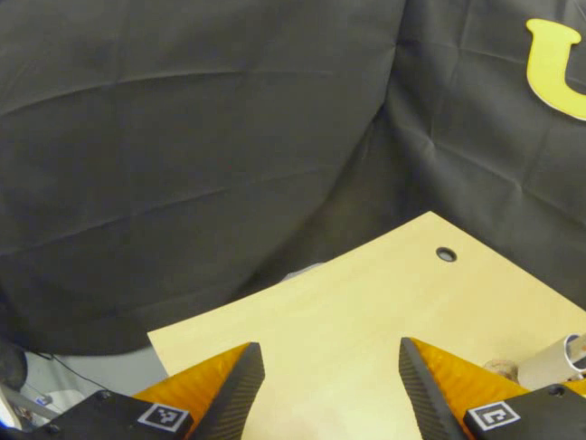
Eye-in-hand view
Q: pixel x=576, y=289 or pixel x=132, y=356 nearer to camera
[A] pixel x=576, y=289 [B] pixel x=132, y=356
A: A
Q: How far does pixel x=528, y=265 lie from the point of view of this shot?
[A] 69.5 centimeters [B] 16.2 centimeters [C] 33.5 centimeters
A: A
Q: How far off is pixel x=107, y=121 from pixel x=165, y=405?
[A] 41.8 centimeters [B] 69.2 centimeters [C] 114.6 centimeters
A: B
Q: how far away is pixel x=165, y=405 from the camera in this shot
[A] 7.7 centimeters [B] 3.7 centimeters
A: A
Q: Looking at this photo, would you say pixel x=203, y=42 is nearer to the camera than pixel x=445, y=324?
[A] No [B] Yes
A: A
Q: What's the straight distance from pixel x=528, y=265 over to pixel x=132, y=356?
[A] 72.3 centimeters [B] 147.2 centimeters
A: B
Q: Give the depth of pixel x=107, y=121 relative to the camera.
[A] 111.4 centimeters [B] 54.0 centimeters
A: B
